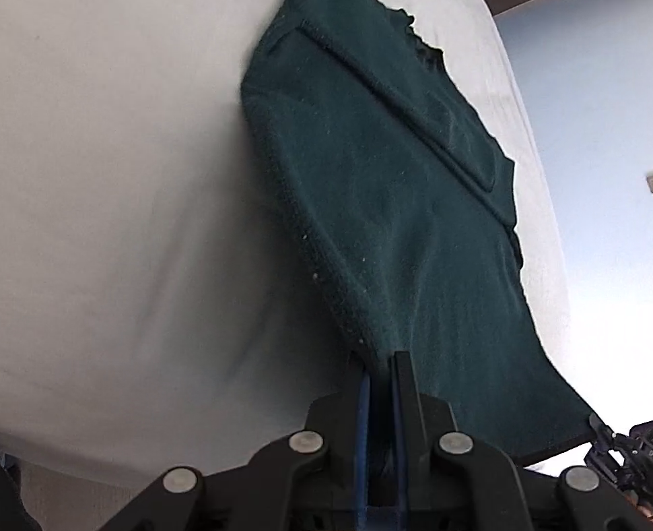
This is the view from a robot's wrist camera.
> Who's closer to the camera, the dark green knit garment at x=405, y=206 or the point at x=260, y=52? Format: JSON
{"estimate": "point at x=260, y=52"}
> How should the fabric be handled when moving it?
Grip it firmly by an edge and lift slowly so that it doesn't bunch up or snag.
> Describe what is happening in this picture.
A black gripper is at the edge of a dark green piece of fabric, with its jaws closed around part of it. The fabric lies partly folded over a pale, cloth-covered surface. Part of another black mechanical device shows in the lower right corner.
> Give me the depth of the white bed at x=42, y=91. Give it in inches. Format: JSON
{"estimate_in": 5.1}
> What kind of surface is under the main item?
A surface covered in white cloth
